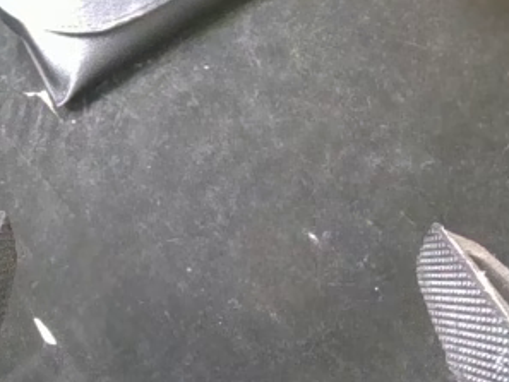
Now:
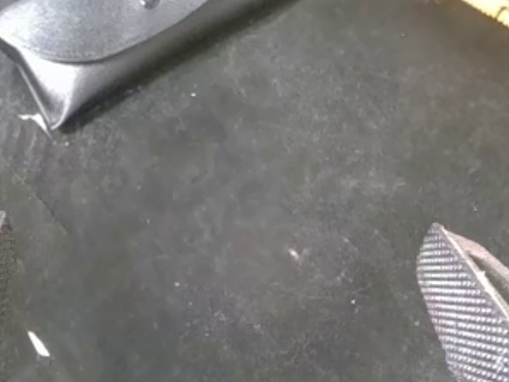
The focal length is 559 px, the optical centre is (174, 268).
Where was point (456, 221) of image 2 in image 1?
[489, 202]
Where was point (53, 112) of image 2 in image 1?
[59, 88]
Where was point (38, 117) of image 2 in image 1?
[44, 94]
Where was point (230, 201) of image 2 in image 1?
[245, 181]
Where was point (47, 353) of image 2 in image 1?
[54, 341]
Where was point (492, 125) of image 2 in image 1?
out of view
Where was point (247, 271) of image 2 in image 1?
[263, 256]
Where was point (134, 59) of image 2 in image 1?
[143, 29]
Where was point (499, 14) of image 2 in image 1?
out of view
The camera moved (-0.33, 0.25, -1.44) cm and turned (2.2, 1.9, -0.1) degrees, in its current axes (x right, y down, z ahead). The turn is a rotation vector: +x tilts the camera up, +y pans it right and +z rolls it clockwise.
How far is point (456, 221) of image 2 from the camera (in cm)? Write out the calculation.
Match in image 1: (489, 202)
Lens distortion: small
Corrected for the turn = (489, 202) rotated by (-2.2, -1.9, 0.1) degrees = (464, 225)
Disparity in x = 464 − 456 = 8 px, too small to triangulate
Depth ≈ 23.9 cm
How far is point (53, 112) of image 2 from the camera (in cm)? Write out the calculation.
Match in image 1: (59, 88)
Lens distortion: small
Corrected for the turn = (59, 88) rotated by (-2.2, -1.9, 0.1) degrees = (41, 110)
Disparity in x = 41 − 53 = -12 px
Pixels from centre = 41 − 174 = -133 px
Depth = (focal length × move right − pixels from centre × move ahead) / disparity = (559 × (-0.33) − (-133) × (-1.44)) / (-12) = (-184.47 − 191.52) / (-12) = -375.99 / (-12) = 31.3 cm
